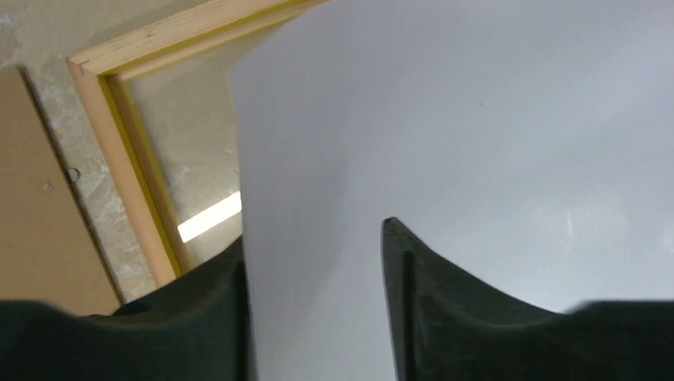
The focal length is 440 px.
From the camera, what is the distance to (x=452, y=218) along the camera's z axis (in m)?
0.248

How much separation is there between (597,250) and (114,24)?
304 mm

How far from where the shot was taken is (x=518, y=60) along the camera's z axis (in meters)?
0.227

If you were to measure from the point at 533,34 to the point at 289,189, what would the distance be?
155 mm

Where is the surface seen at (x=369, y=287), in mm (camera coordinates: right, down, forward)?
(20, 58, 265)

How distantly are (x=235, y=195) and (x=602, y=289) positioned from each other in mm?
218

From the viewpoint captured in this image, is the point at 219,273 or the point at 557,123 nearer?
the point at 219,273

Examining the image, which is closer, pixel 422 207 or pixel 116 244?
pixel 422 207

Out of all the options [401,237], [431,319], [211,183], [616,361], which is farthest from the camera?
[211,183]

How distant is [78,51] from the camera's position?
0.255 meters

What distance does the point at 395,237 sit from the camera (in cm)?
12.0

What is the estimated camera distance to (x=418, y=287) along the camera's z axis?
0.088 m

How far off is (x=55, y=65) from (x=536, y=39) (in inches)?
10.85

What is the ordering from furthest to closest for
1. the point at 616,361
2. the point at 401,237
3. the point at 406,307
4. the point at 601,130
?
the point at 601,130 > the point at 401,237 > the point at 406,307 > the point at 616,361

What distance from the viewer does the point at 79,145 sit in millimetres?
268

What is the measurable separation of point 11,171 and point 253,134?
163 millimetres

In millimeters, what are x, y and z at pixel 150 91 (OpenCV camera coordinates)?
(-110, -58, 254)

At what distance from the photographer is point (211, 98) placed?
252 millimetres

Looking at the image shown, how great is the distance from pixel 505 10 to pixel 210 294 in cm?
21.1

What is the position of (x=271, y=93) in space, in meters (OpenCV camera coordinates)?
(-0.037, -0.054, 0.244)

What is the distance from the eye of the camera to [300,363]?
27.9 cm

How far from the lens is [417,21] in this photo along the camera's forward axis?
0.227 meters

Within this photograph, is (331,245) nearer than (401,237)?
No
